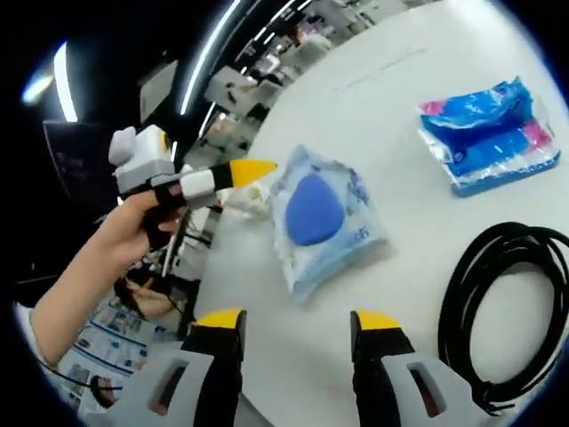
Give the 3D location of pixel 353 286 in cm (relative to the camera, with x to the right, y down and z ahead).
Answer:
(5.0, 5.4, 14.7)

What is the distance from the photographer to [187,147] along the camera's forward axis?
397.6 cm

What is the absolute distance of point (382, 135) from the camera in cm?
18.7

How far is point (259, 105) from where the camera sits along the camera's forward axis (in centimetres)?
260.3

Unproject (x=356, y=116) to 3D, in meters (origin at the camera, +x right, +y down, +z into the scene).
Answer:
(0.095, -0.163, 0.244)

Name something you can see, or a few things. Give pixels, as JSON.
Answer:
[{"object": "cable", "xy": [506, 312]}]

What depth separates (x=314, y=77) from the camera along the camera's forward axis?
1.807 feet

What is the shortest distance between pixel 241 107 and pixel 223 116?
153.1 centimetres

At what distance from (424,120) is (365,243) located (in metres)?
0.112

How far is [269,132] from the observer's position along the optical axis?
0.629 metres

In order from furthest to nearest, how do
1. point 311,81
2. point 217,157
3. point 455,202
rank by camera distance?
point 217,157 → point 311,81 → point 455,202

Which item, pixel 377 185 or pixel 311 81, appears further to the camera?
pixel 311 81

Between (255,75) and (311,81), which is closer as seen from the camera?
(311,81)

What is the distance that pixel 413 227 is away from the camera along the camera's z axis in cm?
12.4

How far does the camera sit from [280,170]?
38.1 cm

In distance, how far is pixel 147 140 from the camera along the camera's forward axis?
13.7cm

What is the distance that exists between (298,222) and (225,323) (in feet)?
0.517

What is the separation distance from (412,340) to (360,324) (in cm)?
4.9
